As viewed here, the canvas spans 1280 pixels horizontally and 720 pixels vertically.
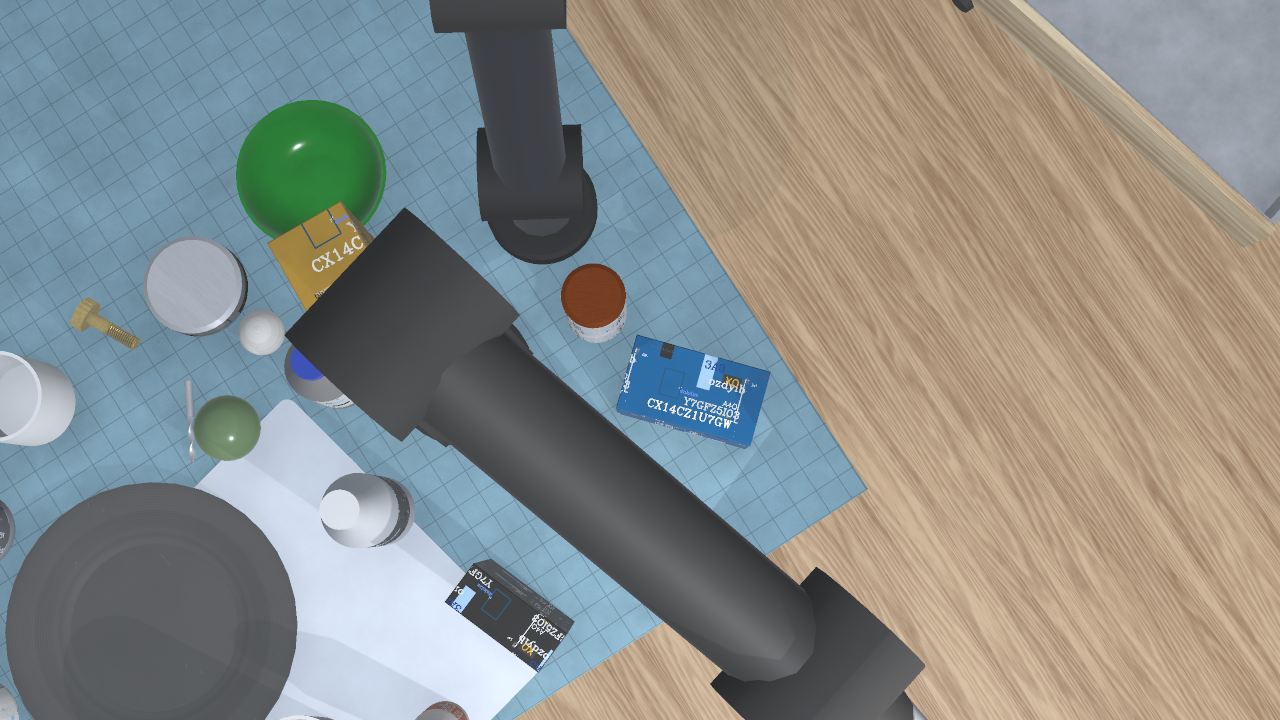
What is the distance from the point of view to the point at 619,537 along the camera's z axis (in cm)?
112.3

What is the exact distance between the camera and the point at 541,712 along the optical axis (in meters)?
2.290

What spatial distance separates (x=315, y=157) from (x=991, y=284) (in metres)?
0.985

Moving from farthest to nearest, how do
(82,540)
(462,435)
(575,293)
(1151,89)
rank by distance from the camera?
(1151,89) → (82,540) → (575,293) → (462,435)

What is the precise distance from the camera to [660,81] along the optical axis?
2357mm

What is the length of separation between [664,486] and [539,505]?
77 millimetres

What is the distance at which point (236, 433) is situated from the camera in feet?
5.245

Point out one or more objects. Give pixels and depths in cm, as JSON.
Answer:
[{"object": "bolt", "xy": [92, 318], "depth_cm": 164.1}]

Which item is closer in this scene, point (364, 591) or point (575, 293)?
point (575, 293)

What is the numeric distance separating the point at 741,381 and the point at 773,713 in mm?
465

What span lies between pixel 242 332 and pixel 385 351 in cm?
60.2

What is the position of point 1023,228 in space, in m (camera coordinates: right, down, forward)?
(0.475, -0.163, 2.342)

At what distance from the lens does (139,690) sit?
162.9 centimetres

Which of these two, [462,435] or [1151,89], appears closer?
[462,435]

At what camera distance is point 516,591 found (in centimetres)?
149.7

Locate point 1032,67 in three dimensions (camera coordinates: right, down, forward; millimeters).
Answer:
(490, -365, 2359)

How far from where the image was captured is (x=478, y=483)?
1.650 meters

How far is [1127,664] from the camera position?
2296 millimetres
